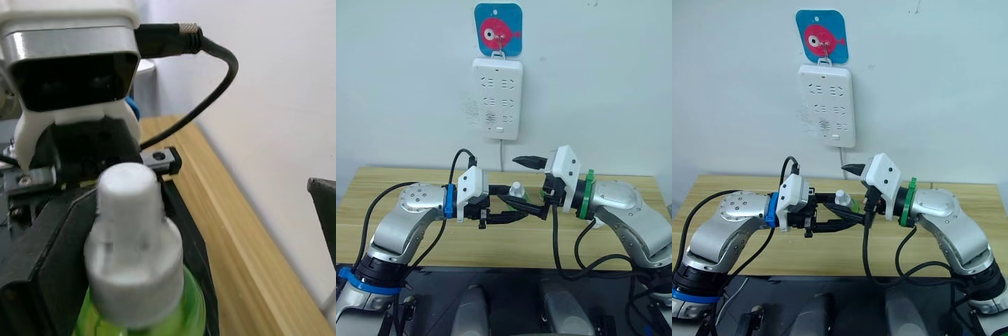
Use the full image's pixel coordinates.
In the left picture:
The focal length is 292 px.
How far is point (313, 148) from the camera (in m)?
0.301
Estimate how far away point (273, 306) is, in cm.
32.4
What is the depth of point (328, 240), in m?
0.094
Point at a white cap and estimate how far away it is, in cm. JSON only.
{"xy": [130, 243], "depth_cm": 7.2}
